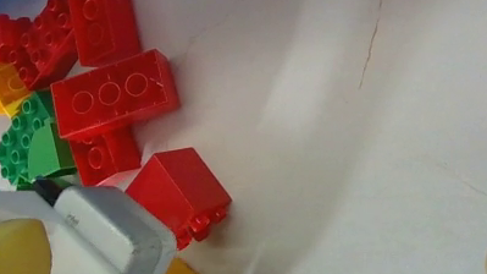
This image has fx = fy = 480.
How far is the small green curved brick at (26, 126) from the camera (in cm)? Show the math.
True span: about 6.4 cm
Edge pixels: (7, 179), (40, 91)
Apparent span = sqrt((40 - 7)^2 + (179 - 91)^2) = 94 px
Distance from the camera = focal length * true span / apparent span = 480 * 6.4 / 94 = 32.7 cm
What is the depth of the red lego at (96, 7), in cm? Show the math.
True span: about 3.8 cm
Edge pixels: (70, 13), (131, 1)
Apparent span = sqrt((131 - 70)^2 + (13 - 1)^2) = 62 px
Distance from the camera = focal length * true span / apparent span = 480 * 3.8 / 62 = 29.4 cm
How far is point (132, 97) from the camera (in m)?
0.261
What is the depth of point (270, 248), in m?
0.245
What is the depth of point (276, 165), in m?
0.245
